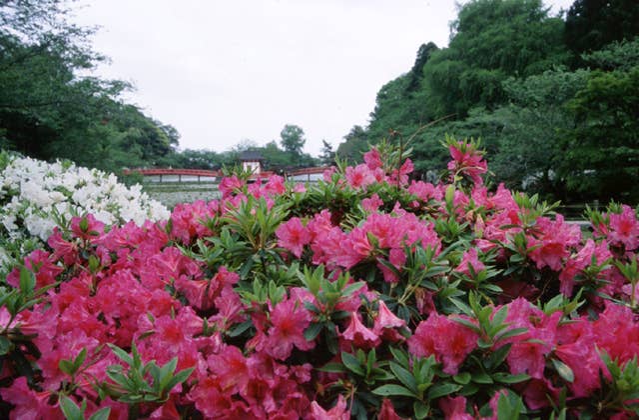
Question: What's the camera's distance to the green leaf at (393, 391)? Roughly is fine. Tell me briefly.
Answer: Depth: 669 mm.

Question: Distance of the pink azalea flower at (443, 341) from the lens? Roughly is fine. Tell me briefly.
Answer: Maybe 677 mm.

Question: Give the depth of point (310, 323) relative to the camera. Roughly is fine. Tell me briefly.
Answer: Point (310, 323) sits about 687 mm away.

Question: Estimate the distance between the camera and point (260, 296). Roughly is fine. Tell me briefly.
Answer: About 690 mm.

